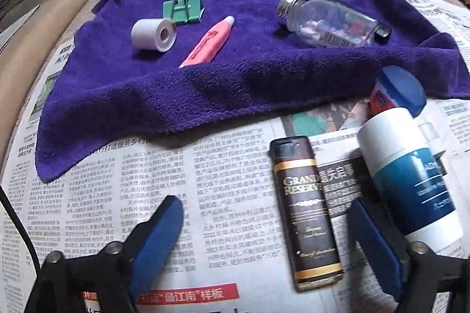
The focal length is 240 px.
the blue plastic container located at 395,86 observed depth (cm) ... 12.0
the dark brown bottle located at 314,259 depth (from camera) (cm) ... 9.5
